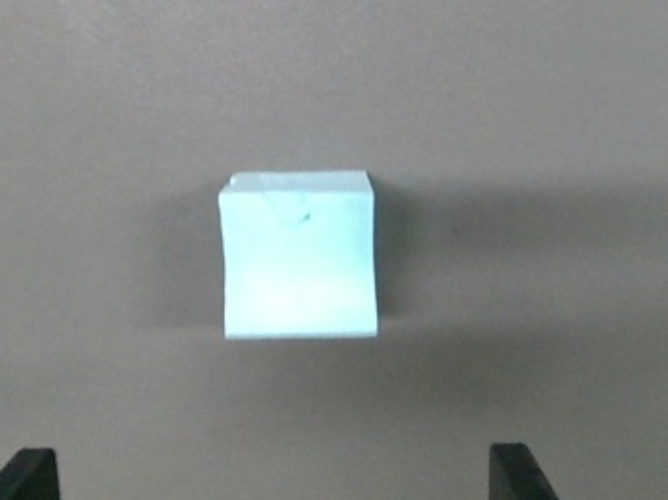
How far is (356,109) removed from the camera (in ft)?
1.084

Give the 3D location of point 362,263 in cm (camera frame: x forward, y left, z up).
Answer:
(29.0, -1.1, -0.5)

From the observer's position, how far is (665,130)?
335 millimetres

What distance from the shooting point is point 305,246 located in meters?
0.288

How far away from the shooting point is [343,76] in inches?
12.87

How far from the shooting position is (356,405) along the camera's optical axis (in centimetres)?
36.3

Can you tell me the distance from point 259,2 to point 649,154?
19.0cm

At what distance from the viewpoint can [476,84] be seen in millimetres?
328

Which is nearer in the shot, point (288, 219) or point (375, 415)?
point (288, 219)

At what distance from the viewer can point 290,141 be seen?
33.3cm

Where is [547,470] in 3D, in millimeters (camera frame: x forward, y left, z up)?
(372, -106, -109)

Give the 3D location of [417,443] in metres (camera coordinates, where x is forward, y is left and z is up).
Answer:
(0.368, -0.041, -0.095)

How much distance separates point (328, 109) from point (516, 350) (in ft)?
0.480

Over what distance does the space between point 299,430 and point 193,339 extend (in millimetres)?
69

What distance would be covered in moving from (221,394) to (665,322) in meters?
0.216

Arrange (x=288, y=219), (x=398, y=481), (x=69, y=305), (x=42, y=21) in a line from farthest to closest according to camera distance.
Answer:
(x=398, y=481) → (x=69, y=305) → (x=42, y=21) → (x=288, y=219)

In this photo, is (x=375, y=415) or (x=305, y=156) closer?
(x=305, y=156)

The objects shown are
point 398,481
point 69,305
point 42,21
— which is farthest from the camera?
point 398,481

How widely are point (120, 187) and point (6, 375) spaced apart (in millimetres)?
110

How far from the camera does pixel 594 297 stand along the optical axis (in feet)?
1.156

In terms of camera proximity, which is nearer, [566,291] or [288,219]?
[288,219]

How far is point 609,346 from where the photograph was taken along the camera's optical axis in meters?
0.358

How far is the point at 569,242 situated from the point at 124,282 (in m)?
0.210
